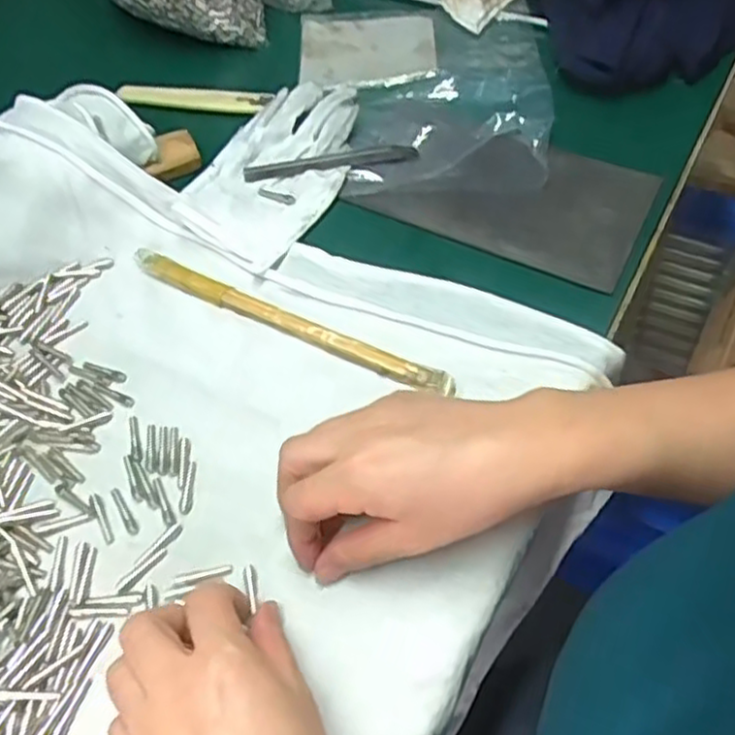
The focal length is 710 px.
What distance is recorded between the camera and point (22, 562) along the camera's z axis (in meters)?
0.367

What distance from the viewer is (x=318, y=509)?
32.8 cm

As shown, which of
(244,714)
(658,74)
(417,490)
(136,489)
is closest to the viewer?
(244,714)

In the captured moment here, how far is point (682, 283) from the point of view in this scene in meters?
0.765

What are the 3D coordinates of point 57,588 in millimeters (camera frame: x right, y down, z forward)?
(-157, 112, 360)

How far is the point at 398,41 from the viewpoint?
1.928 ft

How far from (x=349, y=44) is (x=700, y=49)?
274 mm

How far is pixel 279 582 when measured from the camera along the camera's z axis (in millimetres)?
356

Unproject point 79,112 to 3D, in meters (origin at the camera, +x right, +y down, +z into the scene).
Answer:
(-0.191, -0.169, 0.473)

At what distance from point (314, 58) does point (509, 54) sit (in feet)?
0.521

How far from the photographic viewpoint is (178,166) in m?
0.516

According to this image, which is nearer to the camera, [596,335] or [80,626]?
[80,626]

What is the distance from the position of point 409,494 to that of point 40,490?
0.699ft

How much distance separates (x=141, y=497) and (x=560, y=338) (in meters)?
0.255

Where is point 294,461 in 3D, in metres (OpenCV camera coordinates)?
(-0.035, 0.045, 0.346)

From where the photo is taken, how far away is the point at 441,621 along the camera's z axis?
13.56 inches

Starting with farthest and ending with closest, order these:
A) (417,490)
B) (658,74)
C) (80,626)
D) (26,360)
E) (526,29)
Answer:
(526,29) > (658,74) > (26,360) > (80,626) > (417,490)

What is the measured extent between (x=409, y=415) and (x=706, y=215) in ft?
1.996

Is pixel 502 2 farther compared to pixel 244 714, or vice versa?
pixel 502 2

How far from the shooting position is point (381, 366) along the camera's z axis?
419mm

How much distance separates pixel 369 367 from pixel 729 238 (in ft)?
1.782

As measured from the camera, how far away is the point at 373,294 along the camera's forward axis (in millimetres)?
450

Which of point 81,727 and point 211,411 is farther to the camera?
point 211,411
